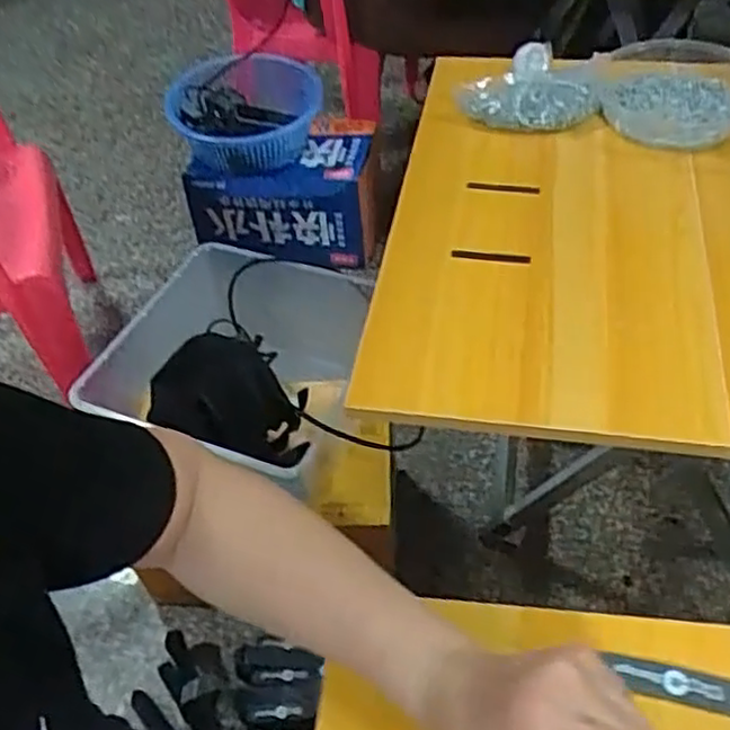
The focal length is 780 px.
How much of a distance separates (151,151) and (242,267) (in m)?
1.014

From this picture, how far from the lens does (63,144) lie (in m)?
1.855

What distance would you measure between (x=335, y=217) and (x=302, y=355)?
427 millimetres

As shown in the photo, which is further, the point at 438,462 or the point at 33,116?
the point at 33,116

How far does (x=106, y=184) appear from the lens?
71.09 inches

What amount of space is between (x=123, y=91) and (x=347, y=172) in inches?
39.67

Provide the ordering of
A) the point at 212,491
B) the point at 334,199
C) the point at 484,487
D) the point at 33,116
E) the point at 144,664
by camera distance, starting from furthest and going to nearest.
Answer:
the point at 33,116 → the point at 334,199 → the point at 484,487 → the point at 144,664 → the point at 212,491

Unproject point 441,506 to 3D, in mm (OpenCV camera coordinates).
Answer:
(115, 215, 1183)

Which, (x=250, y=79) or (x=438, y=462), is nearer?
(x=438, y=462)

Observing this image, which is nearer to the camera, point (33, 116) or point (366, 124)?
point (366, 124)

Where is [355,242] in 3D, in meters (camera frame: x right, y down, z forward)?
(-0.018, -0.232, 1.480)

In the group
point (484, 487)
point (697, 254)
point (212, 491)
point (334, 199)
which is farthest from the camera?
point (334, 199)

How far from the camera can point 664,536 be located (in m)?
1.152

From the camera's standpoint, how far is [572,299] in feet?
3.239

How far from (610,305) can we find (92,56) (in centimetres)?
184.8

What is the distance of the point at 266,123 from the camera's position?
138.4 cm

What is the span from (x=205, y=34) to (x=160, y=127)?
1.597 ft

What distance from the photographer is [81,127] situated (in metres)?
2.032

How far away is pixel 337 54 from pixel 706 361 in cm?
89.4

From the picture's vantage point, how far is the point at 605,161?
2.846 feet

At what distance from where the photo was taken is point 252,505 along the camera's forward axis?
0.450 metres

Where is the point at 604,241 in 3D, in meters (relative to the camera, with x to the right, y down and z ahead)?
(0.281, -0.145, 0.914)

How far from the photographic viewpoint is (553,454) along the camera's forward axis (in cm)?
120.5
